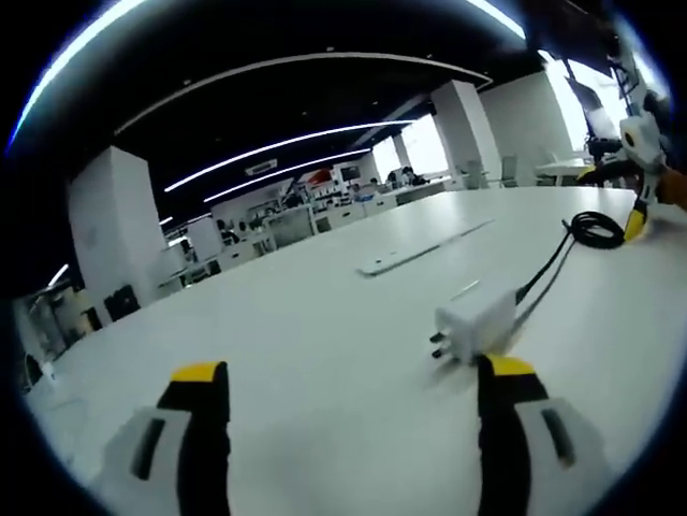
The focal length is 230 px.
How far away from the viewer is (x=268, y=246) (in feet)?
6.51

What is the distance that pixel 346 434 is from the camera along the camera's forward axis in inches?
3.75

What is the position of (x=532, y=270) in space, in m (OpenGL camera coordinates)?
(0.190, -0.014, -0.174)

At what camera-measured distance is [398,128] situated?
511.6 cm

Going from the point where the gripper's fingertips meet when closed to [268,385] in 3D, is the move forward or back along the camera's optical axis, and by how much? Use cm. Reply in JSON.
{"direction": "forward", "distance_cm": 2.5}

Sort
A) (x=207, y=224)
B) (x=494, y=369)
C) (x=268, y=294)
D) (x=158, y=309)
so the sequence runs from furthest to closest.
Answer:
(x=207, y=224)
(x=158, y=309)
(x=268, y=294)
(x=494, y=369)

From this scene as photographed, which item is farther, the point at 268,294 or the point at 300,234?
the point at 300,234

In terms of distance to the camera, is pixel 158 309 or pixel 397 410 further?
pixel 158 309

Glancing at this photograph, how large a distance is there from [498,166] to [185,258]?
525.8 centimetres

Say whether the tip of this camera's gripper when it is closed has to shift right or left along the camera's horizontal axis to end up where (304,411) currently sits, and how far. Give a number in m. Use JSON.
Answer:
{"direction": "left", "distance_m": 0.025}

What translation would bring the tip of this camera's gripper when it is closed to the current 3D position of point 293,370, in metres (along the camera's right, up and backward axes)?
(-0.041, -0.042, -0.039)

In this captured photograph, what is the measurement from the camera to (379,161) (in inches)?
204.55

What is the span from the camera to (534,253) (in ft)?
0.66

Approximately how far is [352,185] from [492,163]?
3025 millimetres

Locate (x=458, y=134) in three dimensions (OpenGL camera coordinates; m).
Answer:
(2.075, 2.269, -3.407)

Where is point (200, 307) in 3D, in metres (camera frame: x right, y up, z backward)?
(-0.324, -0.113, -0.411)

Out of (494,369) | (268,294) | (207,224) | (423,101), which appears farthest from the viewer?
(423,101)

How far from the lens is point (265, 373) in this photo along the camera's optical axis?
0.542 ft

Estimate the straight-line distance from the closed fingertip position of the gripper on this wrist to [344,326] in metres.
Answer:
0.09

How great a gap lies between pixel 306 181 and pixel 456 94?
3781 mm

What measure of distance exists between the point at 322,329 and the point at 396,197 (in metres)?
2.63

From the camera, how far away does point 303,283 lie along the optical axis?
0.37 metres

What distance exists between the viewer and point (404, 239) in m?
0.44

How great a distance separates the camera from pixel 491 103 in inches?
129.90

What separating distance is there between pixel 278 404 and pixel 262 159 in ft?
18.43

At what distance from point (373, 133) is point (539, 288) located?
5743 millimetres

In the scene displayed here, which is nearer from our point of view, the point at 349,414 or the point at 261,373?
the point at 349,414
